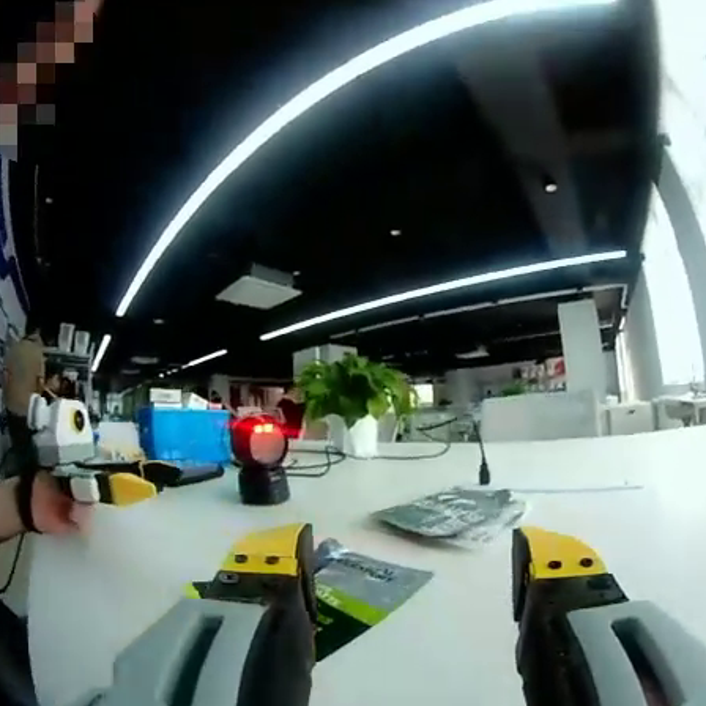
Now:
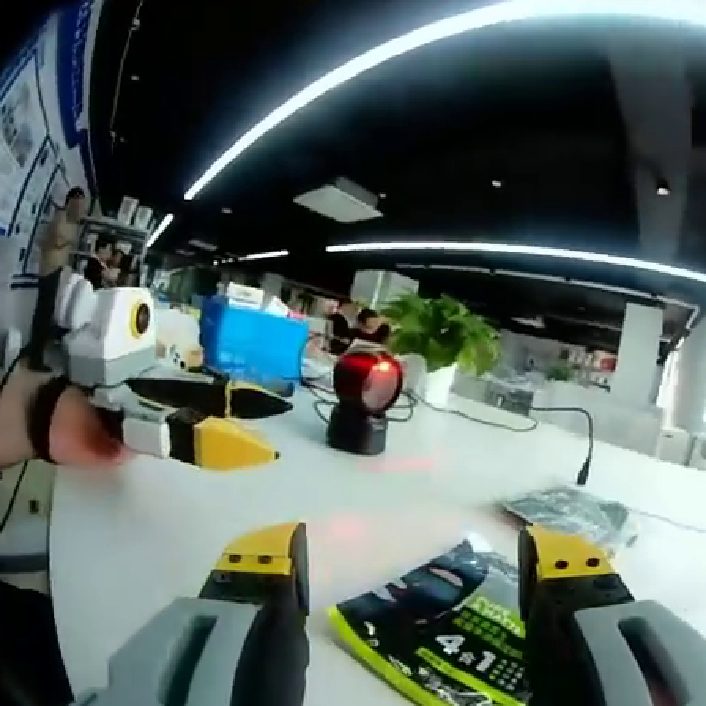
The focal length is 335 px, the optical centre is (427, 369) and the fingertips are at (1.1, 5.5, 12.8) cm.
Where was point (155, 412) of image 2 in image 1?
[88, 473]
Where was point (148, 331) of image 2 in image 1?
[85, 430]
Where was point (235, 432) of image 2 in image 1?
[137, 480]
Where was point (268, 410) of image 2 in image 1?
[172, 477]
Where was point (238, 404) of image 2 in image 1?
[150, 473]
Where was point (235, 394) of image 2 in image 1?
[146, 467]
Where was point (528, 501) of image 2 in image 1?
[401, 508]
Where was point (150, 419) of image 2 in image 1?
[85, 477]
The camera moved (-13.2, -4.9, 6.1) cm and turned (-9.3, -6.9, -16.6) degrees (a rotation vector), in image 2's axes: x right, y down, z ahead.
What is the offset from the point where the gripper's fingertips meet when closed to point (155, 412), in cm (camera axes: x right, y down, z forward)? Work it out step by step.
Same point in image 1: (88, 473)
Lens distortion: too large to triangulate
Depth by eye ≈ 14.1 cm
Right of the camera ≈ -15.4 cm
Down from the camera ≈ 2.4 cm
From the fingertips = (right, down, depth) − fingertips = (-15.4, 2.4, 14.1) − (1.1, 5.5, 12.8) = (-16.5, -3.1, 1.3) cm
Would closing now pinch that exact spot? no
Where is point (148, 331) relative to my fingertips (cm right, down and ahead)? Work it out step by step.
Same point in image 1: (85, 430)
Lens distortion: too large to triangulate
Depth by eye ≈ 17.6 cm
Right of the camera ≈ -20.0 cm
Down from the camera ≈ -2.7 cm
From the fingertips = (right, down, depth) − fingertips = (-20.0, -2.7, 17.6) − (1.1, 5.5, 12.8) = (-21.1, -8.2, 4.8) cm
Would closing now pinch that exact spot? no
